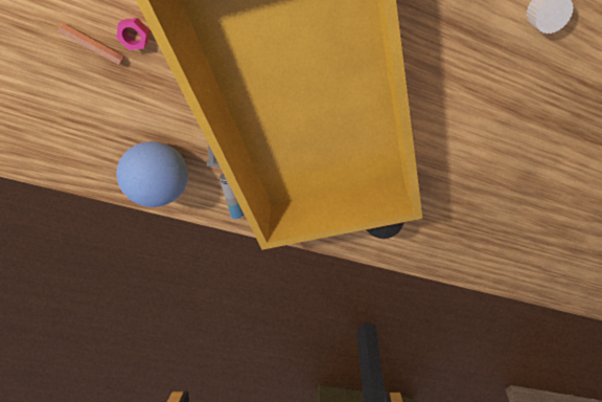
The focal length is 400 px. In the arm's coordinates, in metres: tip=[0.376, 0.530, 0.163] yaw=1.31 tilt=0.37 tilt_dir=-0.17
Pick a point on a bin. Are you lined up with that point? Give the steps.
Bin: at (292, 80)
Going straight down, the gripper lands at: (301, 69)
Error right in the picture ≈ -0.008 m
Error up in the picture ≈ -0.008 m
Picture right, in the arm's axes = (cos(yaw), sin(yaw)) = (cos(1.31), sin(1.31)) = (0.258, 0.966)
Picture up, in the arm's axes = (-sin(yaw), cos(yaw)) = (-0.966, 0.258)
Move = error right × picture right + error up × picture up = -0.008 × (0.258, 0.966) + (-0.008) × (-0.966, 0.258) = (0.006, -0.010) m
New position = tip + move = (0.376, 0.530) + (0.006, -0.010) = (0.382, 0.520) m
Distance to move = √(0.006² + (-0.010)²) = 0.012 m
Lined up (within 0.02 m)? 0.012 < 0.02, so yes
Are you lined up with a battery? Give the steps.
Battery: at (231, 199)
Going straight down, the gripper lands at: (301, 69)
Error right in the picture ≈ -0.070 m
Error up in the picture ≈ -0.125 m
Picture right, in the arm's axes = (cos(yaw), sin(yaw)) = (cos(1.31), sin(1.31)) = (0.258, 0.966)
Picture up, in the arm's axes = (-sin(yaw), cos(yaw)) = (-0.966, 0.258)
Move = error right × picture right + error up × picture up = -0.070 × (0.258, 0.966) + (-0.125) × (-0.966, 0.258) = (0.103, -0.100) m
New position = tip + move = (0.376, 0.530) + (0.103, -0.100) = (0.479, 0.430) m
Distance to move = √(0.103² + (-0.100)²) = 0.144 m
Lined up (within 0.02 m)? 0.144 ≥ 0.02, so no
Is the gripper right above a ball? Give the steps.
Ball: at (152, 174)
Going straight down, the gripper lands at: (301, 69)
Error right in the picture ≈ -0.120 m
Error up in the picture ≈ -0.068 m
Picture right, in the arm's axes = (cos(yaw), sin(yaw)) = (cos(1.31), sin(1.31)) = (0.258, 0.966)
Picture up, in the arm's axes = (-sin(yaw), cos(yaw)) = (-0.966, 0.258)
Move = error right × picture right + error up × picture up = -0.120 × (0.258, 0.966) + (-0.068) × (-0.966, 0.258) = (0.035, -0.133) m
New position = tip + move = (0.376, 0.530) + (0.035, -0.133) = (0.411, 0.397) m
Distance to move = √(0.035² + (-0.133)²) = 0.138 m
Lined up (within 0.02 m)? 0.138 ≥ 0.02, so no
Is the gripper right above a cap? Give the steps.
Cap: at (549, 10)
Going straight down, the gripper lands at: (301, 69)
Error right in the picture ≈ 0.179 m
Error up in the picture ≈ 0.052 m
Picture right, in the arm's axes = (cos(yaw), sin(yaw)) = (cos(1.31), sin(1.31)) = (0.258, 0.966)
Picture up, in the arm's axes = (-sin(yaw), cos(yaw)) = (-0.966, 0.258)
Move = error right × picture right + error up × picture up = 0.179 × (0.258, 0.966) + 0.052 × (-0.966, 0.258) = (-0.004, 0.186) m
New position = tip + move = (0.376, 0.530) + (-0.004, 0.186) = (0.372, 0.716) m
Distance to move = √((-0.004)² + 0.186²) = 0.186 m
Lined up (within 0.02 m)? 0.186 ≥ 0.02, so no
